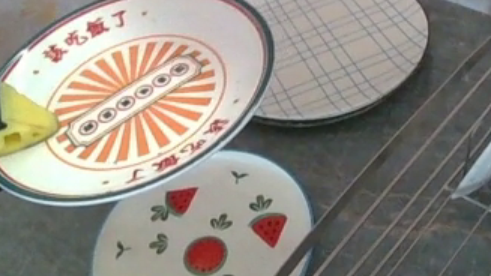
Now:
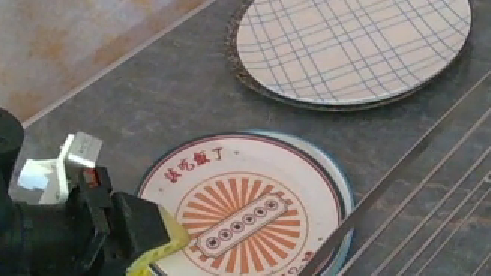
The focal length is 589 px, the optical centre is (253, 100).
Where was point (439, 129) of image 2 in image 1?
[400, 140]
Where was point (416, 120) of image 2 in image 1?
[379, 132]
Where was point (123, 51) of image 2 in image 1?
hidden
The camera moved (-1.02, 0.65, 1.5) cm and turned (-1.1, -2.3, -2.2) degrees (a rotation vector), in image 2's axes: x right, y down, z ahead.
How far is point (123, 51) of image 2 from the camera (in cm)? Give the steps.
In image 1: hidden, so can't triangulate
Depth by eye ≈ 83.9 cm
